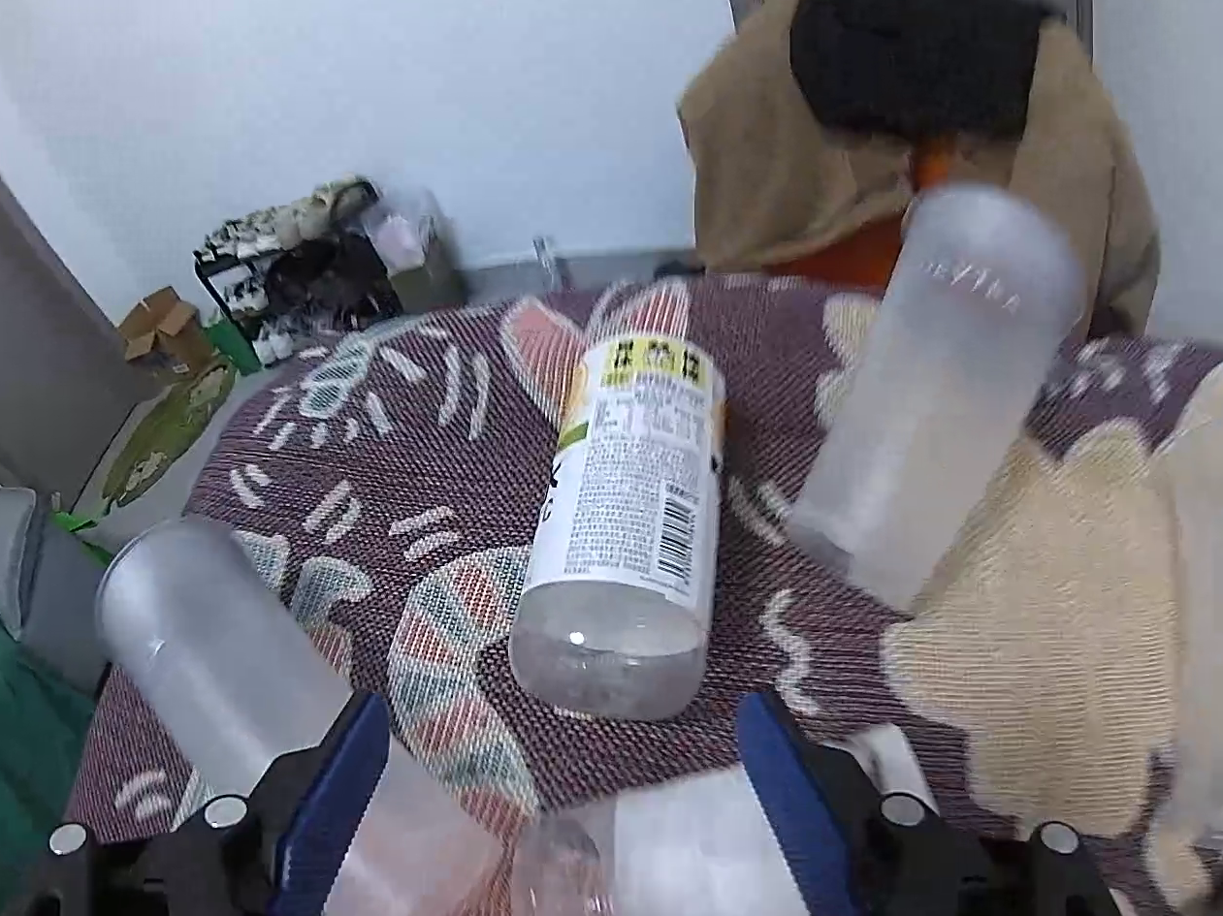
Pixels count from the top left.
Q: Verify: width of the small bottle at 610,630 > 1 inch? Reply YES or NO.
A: YES
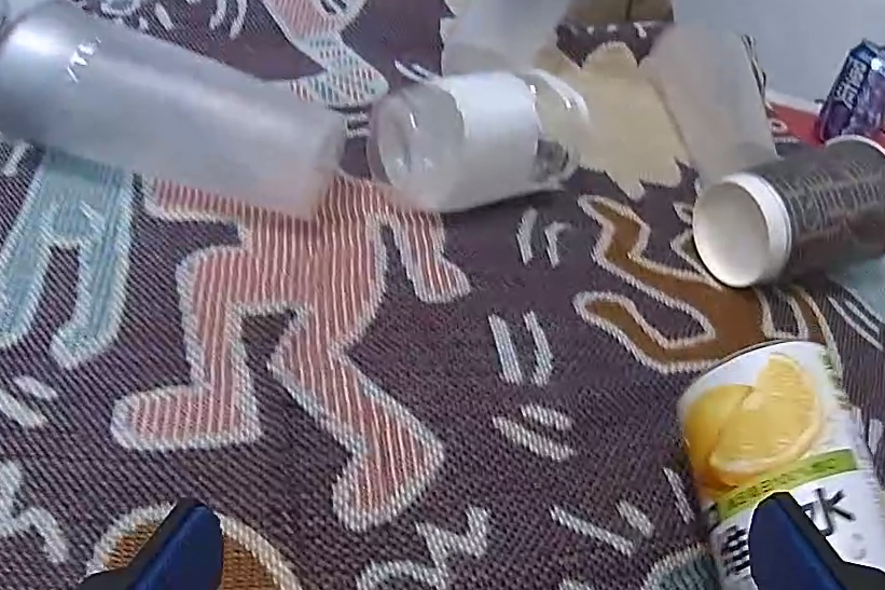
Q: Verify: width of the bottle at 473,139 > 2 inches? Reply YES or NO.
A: YES
